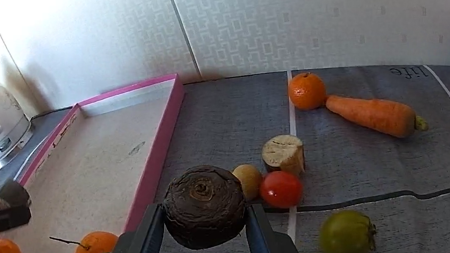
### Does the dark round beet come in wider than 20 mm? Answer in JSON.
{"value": true}

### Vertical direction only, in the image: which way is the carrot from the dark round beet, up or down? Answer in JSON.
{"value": "up"}

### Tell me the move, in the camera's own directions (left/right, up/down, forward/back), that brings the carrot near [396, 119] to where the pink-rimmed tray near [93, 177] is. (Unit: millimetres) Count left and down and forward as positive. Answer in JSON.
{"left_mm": 283, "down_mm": 58, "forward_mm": 102}

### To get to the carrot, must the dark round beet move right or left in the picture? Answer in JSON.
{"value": "right"}

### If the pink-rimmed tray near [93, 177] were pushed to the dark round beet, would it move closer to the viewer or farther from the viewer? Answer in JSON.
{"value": "closer"}

